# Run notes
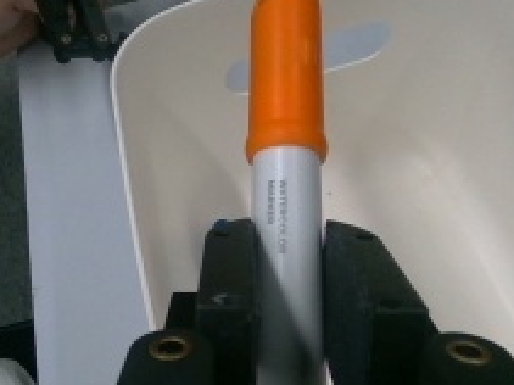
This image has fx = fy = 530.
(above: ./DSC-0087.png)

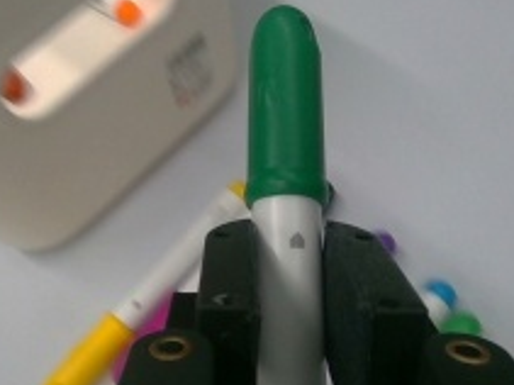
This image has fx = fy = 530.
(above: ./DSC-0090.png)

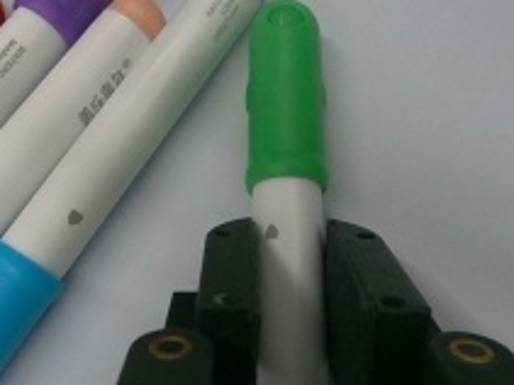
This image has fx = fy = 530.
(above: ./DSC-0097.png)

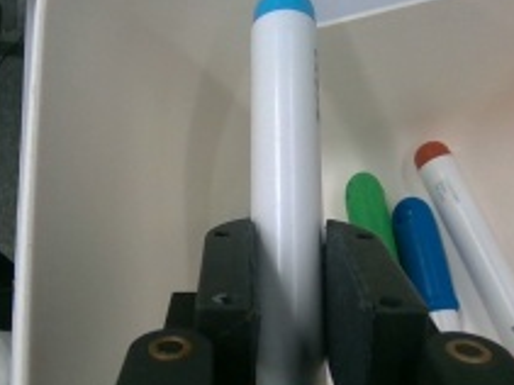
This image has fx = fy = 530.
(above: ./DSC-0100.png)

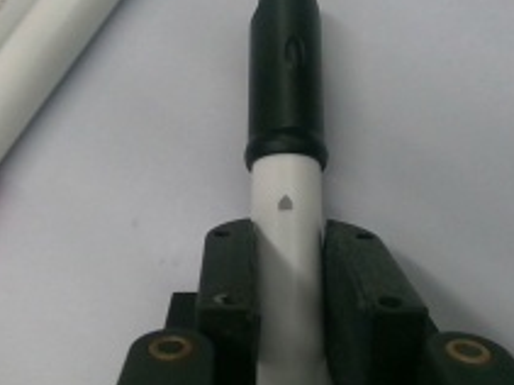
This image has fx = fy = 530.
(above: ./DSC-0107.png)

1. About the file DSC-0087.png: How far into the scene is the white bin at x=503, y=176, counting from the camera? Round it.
0.29 metres
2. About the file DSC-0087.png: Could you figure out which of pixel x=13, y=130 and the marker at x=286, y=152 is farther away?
pixel x=13, y=130
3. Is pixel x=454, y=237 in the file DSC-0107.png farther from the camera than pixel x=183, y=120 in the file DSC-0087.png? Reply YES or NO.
NO
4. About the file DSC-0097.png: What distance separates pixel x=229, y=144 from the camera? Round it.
0.13 metres
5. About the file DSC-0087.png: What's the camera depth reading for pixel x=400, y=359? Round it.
0.07 metres
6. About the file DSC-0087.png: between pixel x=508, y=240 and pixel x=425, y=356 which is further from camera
pixel x=508, y=240
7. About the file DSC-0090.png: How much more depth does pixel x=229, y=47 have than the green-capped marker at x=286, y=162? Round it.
0.16 metres
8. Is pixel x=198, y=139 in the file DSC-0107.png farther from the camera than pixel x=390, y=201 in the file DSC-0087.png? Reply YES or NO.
NO
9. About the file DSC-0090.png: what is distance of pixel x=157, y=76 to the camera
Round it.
0.24 metres
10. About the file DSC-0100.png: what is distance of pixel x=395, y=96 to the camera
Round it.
0.20 metres
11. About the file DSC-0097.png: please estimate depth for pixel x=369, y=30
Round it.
0.14 metres
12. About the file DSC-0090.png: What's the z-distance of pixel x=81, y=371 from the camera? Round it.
0.22 metres
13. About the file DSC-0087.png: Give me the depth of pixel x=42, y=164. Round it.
0.37 metres
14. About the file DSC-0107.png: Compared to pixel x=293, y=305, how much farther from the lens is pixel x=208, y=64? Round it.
0.05 metres
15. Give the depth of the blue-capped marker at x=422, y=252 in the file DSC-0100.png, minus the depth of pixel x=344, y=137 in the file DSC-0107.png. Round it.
0.07 metres
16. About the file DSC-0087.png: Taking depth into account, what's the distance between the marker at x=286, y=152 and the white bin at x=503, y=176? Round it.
0.22 metres
